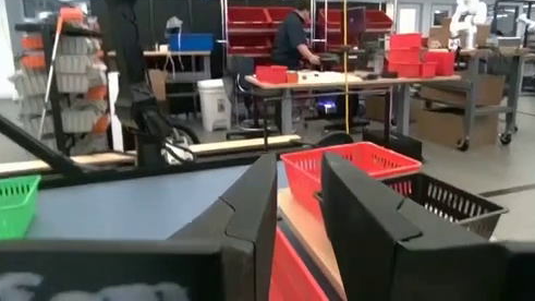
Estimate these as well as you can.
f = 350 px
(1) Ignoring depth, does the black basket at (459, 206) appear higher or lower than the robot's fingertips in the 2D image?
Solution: In the 2D image, the black basket at (459, 206) appears lower than the robot's fingertips.
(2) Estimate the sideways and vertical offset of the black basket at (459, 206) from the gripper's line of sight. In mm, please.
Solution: The end effector points straight at the black basket at (459, 206) after shifting 199 mm to the right and 176 mm down.
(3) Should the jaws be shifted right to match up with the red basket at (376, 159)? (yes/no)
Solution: Yes.
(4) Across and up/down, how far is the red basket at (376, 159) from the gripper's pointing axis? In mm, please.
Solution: The alignment correction needed for the red basket at (376, 159) in gripper coordinates is 150 mm to the right and 192 mm down.
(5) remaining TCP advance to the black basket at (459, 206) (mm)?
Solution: Along where the gripper points, the separation between its tips and the black basket at (459, 206) is 218 mm.
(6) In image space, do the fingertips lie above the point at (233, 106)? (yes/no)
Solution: No.
